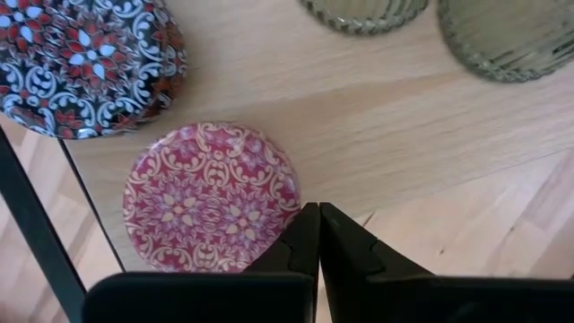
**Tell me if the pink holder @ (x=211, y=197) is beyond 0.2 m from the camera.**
No

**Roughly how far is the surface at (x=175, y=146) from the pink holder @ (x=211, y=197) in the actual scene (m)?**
0.02

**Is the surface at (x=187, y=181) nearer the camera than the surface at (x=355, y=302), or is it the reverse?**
surface at (x=355, y=302)

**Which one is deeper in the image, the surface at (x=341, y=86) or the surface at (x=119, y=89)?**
surface at (x=341, y=86)

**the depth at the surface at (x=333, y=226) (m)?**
0.08

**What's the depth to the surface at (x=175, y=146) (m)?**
0.09

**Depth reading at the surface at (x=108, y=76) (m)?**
0.09

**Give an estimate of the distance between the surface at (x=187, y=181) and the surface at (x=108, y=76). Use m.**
0.04

